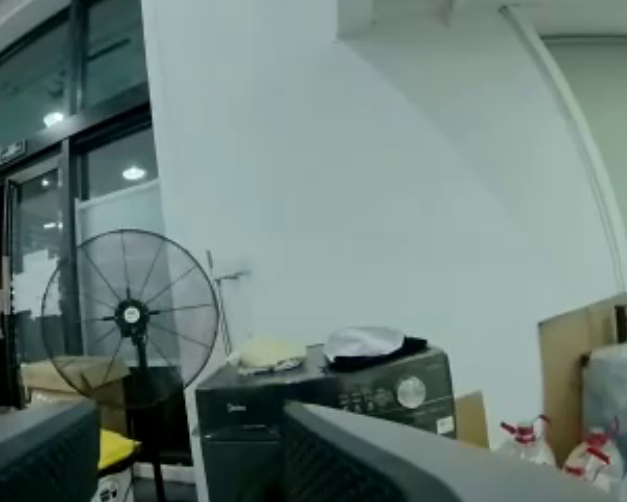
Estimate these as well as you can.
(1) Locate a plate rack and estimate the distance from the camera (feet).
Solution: There isn't a plate rack in this view.
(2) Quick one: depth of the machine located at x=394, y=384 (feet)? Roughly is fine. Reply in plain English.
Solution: Maybe 2ft.
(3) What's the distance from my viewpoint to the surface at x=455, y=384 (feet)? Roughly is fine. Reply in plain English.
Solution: 5ft from the camera.
